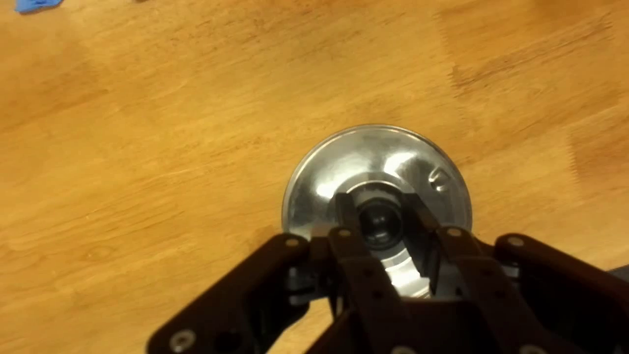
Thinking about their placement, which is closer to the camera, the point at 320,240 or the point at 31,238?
the point at 320,240

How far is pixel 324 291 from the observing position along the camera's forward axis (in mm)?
122

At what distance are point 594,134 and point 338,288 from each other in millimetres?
310

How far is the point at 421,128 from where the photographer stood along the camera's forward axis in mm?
302

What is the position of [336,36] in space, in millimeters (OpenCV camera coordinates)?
(17, -114, 288)

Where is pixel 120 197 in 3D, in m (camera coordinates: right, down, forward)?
(-0.173, 0.017, 0.320)

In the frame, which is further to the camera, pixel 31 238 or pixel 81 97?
pixel 31 238

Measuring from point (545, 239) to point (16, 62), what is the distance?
475mm

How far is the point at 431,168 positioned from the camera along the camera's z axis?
17.5cm

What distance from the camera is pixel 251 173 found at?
313 millimetres

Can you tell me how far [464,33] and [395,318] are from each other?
0.274 meters

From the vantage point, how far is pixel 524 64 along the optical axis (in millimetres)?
291

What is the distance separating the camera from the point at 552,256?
11.3cm

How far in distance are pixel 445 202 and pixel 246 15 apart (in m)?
0.214

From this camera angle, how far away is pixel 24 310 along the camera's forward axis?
346 millimetres

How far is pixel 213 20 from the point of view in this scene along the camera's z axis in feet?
0.943

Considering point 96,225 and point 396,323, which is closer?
point 396,323

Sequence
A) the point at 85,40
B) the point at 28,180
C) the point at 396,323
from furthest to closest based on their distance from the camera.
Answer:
1. the point at 28,180
2. the point at 85,40
3. the point at 396,323

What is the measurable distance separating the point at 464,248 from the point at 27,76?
356 mm

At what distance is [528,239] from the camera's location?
12.1 centimetres

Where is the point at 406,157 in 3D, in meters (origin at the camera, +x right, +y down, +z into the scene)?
(0.044, -0.011, 0.175)

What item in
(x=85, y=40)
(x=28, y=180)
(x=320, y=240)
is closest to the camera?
(x=320, y=240)

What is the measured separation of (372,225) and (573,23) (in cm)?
25.7
